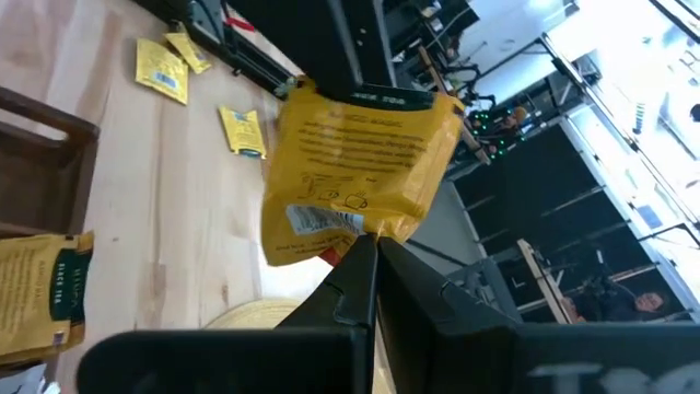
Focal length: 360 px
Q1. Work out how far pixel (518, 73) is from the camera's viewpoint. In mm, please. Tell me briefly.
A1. In this image, the depth of pixel (518, 73) is roughly 4085 mm.

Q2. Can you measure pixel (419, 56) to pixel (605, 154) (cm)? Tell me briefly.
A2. The actual distance between pixel (419, 56) and pixel (605, 154) is close to 251.3 cm.

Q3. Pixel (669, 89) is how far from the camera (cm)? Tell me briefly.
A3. In camera coordinates, pixel (669, 89) has a depth of 385.0 cm.

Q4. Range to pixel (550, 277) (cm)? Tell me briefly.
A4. From the viewpoint of this photo, pixel (550, 277) is 286.8 cm away.

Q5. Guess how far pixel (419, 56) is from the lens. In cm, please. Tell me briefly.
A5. Pixel (419, 56) has a depth from the camera of 387.9 cm.

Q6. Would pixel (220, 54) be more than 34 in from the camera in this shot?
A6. No

